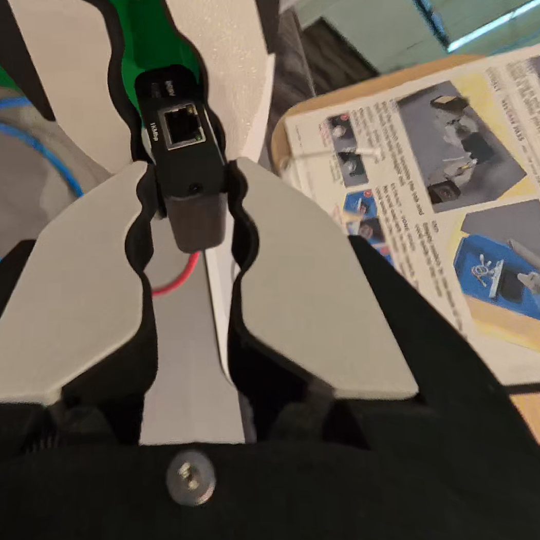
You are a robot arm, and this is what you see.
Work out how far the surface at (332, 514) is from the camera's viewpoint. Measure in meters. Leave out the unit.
0.055
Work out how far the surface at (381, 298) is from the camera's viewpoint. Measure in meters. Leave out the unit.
0.087
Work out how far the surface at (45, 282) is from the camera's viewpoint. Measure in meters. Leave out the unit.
0.078
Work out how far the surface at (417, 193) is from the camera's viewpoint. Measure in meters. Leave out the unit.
0.417
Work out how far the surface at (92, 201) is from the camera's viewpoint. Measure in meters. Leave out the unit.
0.099
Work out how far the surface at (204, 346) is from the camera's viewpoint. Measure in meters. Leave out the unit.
0.474
